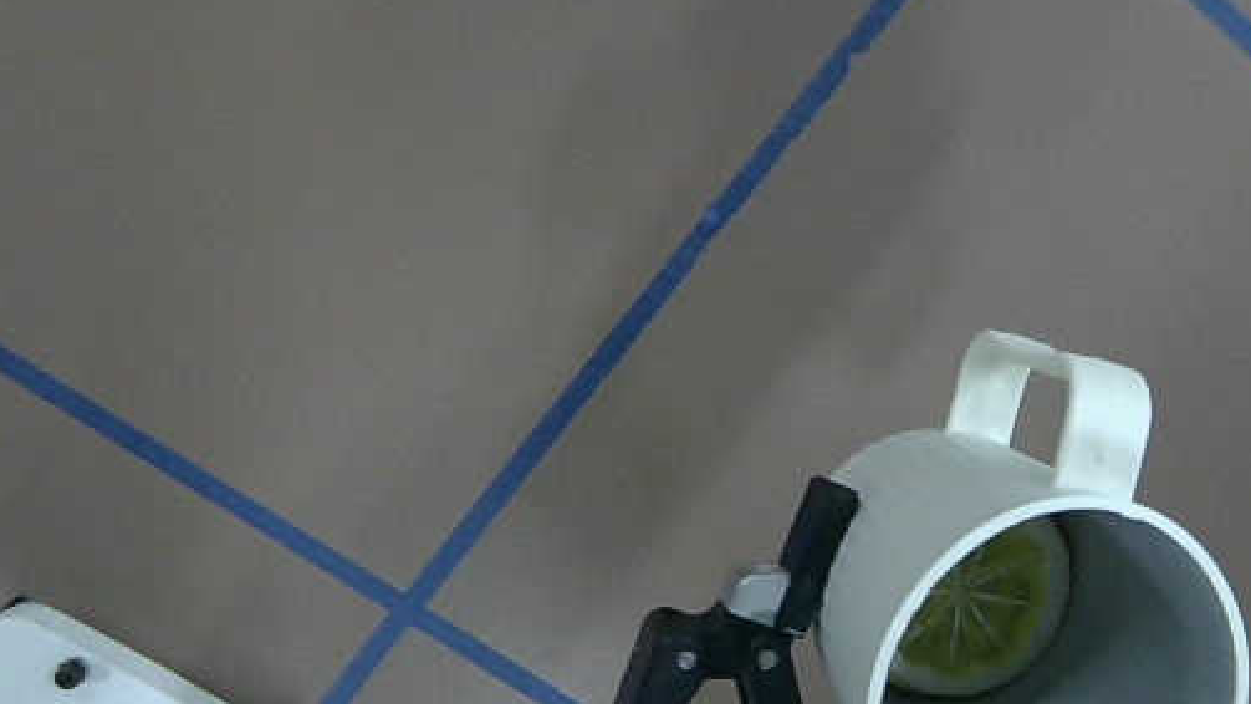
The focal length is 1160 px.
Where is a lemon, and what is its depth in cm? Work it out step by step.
Location: (996, 608)
Opposite edges: (916, 691), (1064, 543)
Size in pixels = √((1064 - 916)² + (691 - 543)²) = 209 px
Real size ≈ 5.5 cm
Distance = focal length · real size / size in pixels = 1160 · 5.5 / 209 = 30.5 cm
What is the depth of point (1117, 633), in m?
0.281
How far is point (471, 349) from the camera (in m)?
0.458
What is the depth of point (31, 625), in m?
0.460
